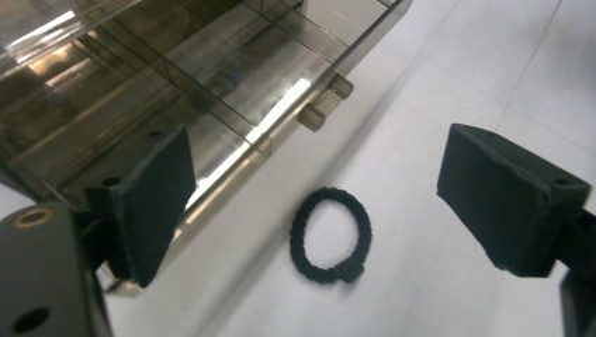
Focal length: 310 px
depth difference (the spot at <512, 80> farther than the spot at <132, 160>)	208 mm
